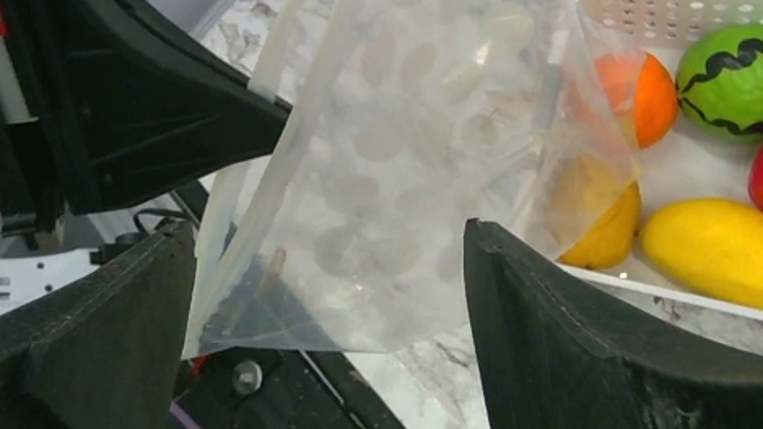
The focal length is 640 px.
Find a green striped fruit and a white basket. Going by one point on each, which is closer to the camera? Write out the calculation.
Green striped fruit: pixel (744, 77), depth: about 40.5 cm
White basket: pixel (688, 164), depth: about 47.8 cm
Compare the depths: 40.5 < 47.8
Closer to the camera: green striped fruit
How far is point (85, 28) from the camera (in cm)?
18.2
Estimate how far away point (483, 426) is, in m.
0.487
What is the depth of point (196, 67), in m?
0.214
